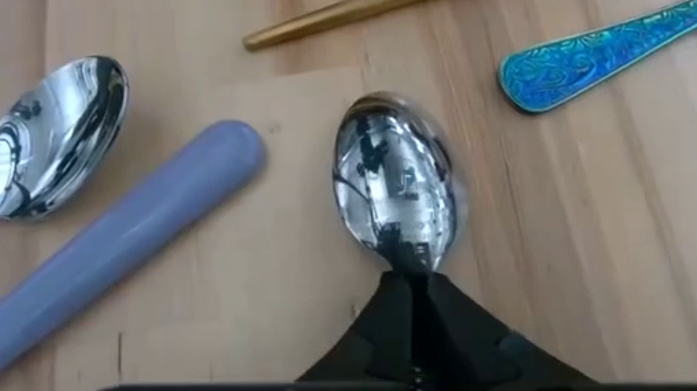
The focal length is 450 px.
**How far off is the teal handle @ [629, 40] from whoever took this picture, in centimeters? Reply in plain English.**
Close to 11.8 cm.

**Distance of the point at [93, 111] from the lens, in centimeters? Reply in plain English.**
Estimated at 10.7 cm.

**Camera-to-gold handle @ [370, 6] range, in centimeters? Reply in plain English.**
12.9 cm from the camera.

**the depth at the point at [256, 140], in centimeters? Reply in plain English.**
The depth is 11.7 cm.

**What's the distance to the lavender handle @ [102, 270] from the camera position, in centimeters? Reply in plain English.**
Looks like 10.9 cm.

**Tell me the distance from the camera to the point at [75, 350]. (in centimeters) Reply in plain English.**
10.9 cm, roughly.

**So how far away from us is the point at [469, 167] in this picture, in centimeters? Reply in plain English.**
Close to 11.5 cm.

